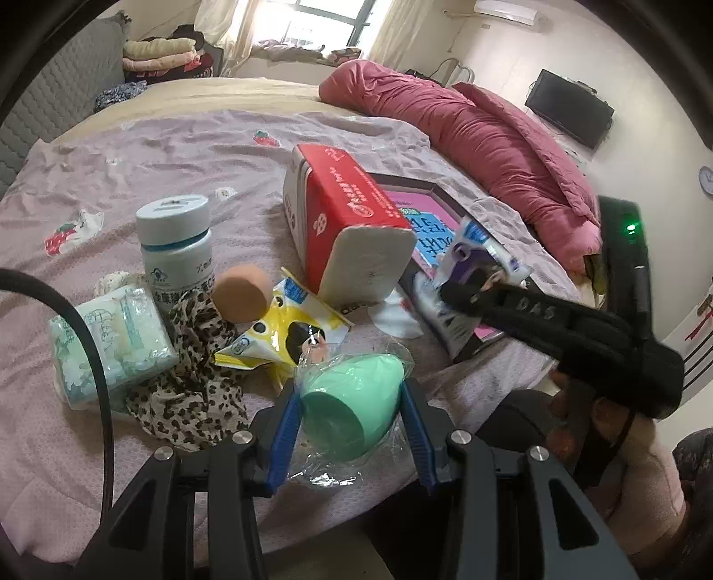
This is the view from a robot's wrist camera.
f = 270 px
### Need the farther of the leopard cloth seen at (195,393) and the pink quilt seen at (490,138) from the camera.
pink quilt

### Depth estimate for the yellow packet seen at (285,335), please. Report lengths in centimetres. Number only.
17.8

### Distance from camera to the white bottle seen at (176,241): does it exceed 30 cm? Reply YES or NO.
NO

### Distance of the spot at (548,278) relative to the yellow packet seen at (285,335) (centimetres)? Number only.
51.2

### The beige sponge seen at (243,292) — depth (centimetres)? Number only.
15.7

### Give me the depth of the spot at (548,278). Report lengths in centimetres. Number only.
44.0

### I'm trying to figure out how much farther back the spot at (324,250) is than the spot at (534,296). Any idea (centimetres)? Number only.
9.5

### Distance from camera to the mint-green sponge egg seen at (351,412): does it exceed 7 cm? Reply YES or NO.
YES

